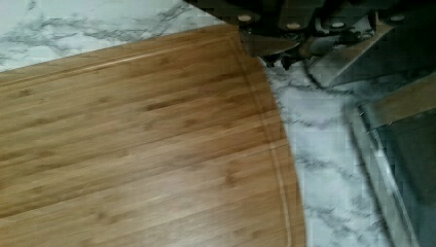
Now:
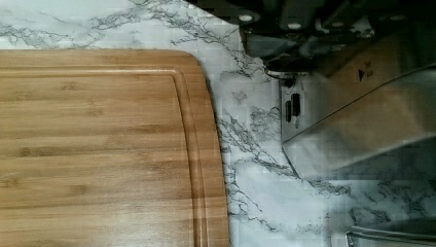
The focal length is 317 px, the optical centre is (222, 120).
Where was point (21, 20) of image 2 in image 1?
[111, 25]
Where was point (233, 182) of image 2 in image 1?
[278, 102]
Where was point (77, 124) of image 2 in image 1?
[176, 83]
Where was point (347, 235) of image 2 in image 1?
[357, 109]
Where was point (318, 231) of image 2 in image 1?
[337, 120]
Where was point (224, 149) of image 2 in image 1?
[269, 82]
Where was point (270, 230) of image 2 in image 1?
[308, 126]
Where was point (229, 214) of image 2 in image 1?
[281, 122]
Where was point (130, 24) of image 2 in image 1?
[185, 12]
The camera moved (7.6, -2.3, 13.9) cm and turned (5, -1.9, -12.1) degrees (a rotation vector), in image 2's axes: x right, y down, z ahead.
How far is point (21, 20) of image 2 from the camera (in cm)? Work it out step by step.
Match in image 1: (111, 25)
Lens distortion: small
With the camera's turn undone = (111, 25) rotated by (-5, 1.9, 12.1) degrees = (144, 36)
Shift in x = 144 - 21 = 123 px
Pixels from centre = 144 - 222 = -78 px
Depth = (focal length * move right - pixels from centre * move ahead) / shift = (317 * 7.6 - (-78) * 13.9) / 123 = (2409.2 - (-1084.2)) / 123 = 3493.4 / 123 = 28.4 cm
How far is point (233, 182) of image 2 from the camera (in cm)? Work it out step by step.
Match in image 1: (278, 102)
Lens distortion: small
With the camera's turn undone = (278, 102) rotated by (-5, 1.9, 12.1) degrees = (288, 143)
Shift in x = 288 - 233 = 55 px
Pixels from centre = 288 - 222 = 66 px
Depth = (focal length * move right - pixels from centre * move ahead) / shift = (317 * 7.6 - 66 * 13.9) / 55 = (2409.2 - 917.4) / 55 = 1491.8 / 55 = 27.1 cm
